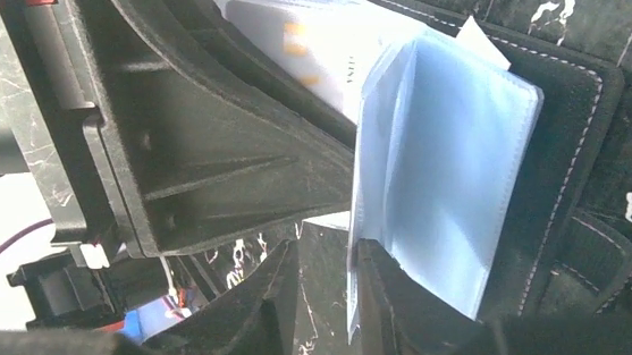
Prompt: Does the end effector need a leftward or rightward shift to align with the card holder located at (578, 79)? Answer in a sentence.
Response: Relative to the gripper, the card holder located at (578, 79) is on the right.

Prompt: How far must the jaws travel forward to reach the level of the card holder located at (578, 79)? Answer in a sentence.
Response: Along the tool axis, the card holder located at (578, 79) sits beyond the tool tip by 1.6 cm.

